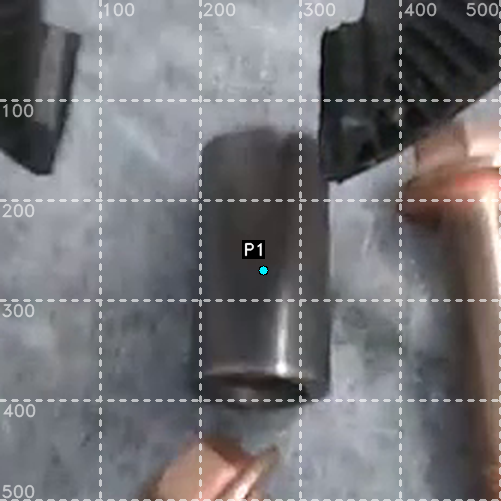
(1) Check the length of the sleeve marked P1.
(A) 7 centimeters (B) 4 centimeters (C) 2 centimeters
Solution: (B) 4 centimeters
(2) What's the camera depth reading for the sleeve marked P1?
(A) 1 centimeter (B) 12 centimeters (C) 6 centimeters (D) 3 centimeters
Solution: (B) 12 centimeters
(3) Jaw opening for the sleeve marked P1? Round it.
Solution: 2 centimeters
